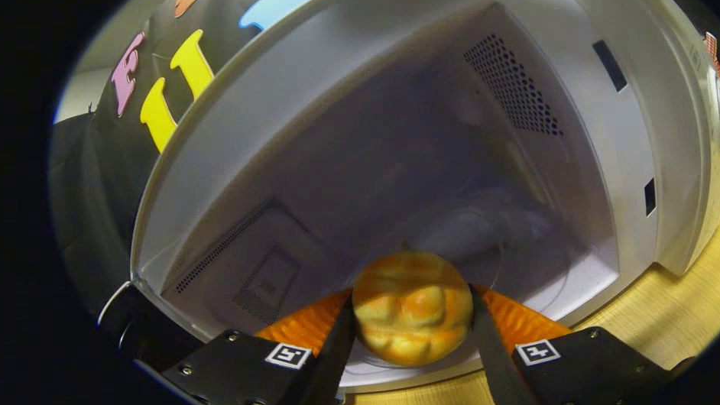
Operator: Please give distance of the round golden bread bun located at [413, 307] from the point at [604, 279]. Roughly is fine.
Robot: about 11 cm
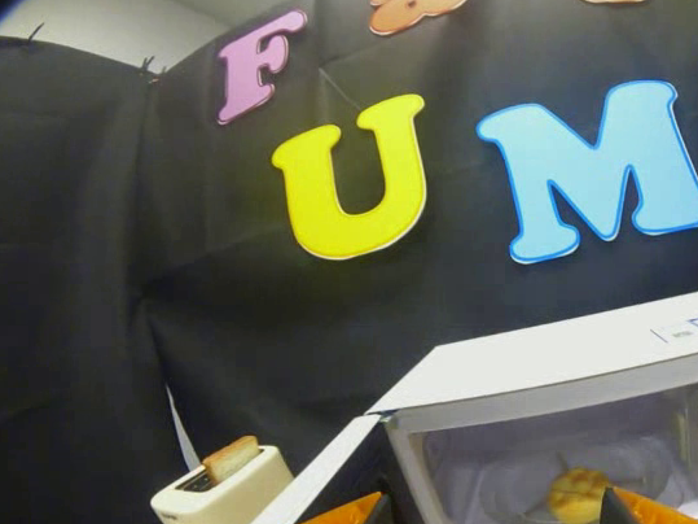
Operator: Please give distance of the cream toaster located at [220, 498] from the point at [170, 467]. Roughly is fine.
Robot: about 52 cm
